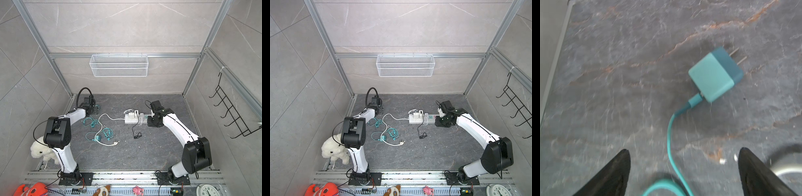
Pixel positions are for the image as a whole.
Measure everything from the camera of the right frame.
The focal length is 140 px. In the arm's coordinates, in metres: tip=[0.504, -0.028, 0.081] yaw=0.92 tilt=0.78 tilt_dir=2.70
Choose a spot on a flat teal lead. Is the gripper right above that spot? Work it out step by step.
Flat teal lead: at (670, 133)
Spot straight below the gripper: (695, 145)
Gap right in the picture ≈ -0.030 m
Gap up in the picture ≈ 0.012 m
Picture right, in the arm's axes = (cos(yaw), sin(yaw)) = (cos(0.92), sin(0.92)) = (0.606, 0.796)
Picture up, in the arm's axes = (-sin(yaw), cos(yaw)) = (-0.796, 0.606)
Move = gap right × picture right + gap up × picture up = -0.030 × (0.606, 0.796) + 0.012 × (-0.796, 0.606) = (-0.028, -0.017) m
Goal = tip + move = (0.504, -0.028) + (-0.028, -0.017) = (0.476, -0.045) m
Distance to move = √((-0.028)² + (-0.017)²) = 0.033 m
Lined up (within 0.02 m)? 0.033 ≥ 0.02, so no
